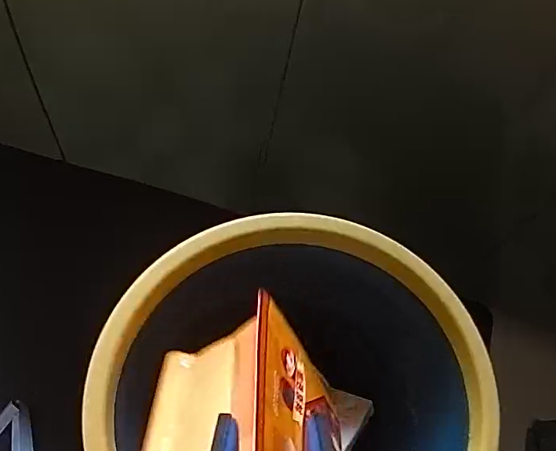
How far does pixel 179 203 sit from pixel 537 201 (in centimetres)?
66.2

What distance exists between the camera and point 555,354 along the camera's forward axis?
976mm

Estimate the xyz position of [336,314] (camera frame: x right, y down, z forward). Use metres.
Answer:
(0.041, 0.061, 0.327)

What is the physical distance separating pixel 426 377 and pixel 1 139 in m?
0.993

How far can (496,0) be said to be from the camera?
37.9 cm

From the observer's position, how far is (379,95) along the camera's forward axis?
0.545 meters

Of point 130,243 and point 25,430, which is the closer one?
point 25,430

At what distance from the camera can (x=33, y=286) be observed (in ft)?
2.791

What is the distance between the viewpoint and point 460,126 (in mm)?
541

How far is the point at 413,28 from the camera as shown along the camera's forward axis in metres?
0.446

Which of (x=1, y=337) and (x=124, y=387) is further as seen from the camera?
(x=1, y=337)

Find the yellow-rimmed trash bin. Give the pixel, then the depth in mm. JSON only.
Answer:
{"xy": [470, 347], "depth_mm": 260}

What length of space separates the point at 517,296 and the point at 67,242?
0.887m

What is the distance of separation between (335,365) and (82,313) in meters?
0.639

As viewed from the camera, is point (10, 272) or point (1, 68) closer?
point (1, 68)

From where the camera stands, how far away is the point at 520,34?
0.399m

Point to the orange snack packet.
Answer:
[267, 426]

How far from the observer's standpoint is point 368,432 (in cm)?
34.1

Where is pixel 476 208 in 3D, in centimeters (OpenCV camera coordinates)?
(28.9, -3.3, 66.8)
